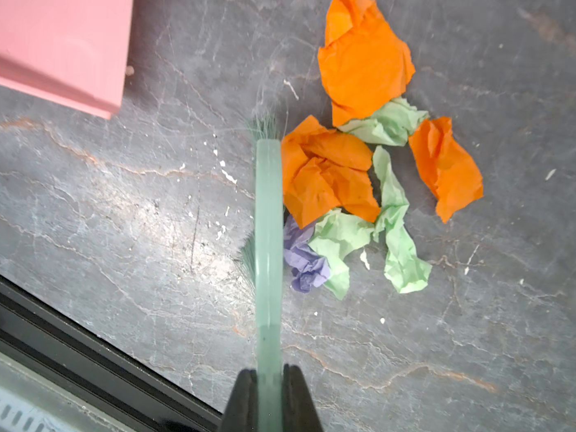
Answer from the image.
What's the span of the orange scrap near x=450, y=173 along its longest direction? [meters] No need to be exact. About 0.07 m
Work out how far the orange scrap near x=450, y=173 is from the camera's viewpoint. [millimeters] About 195 mm
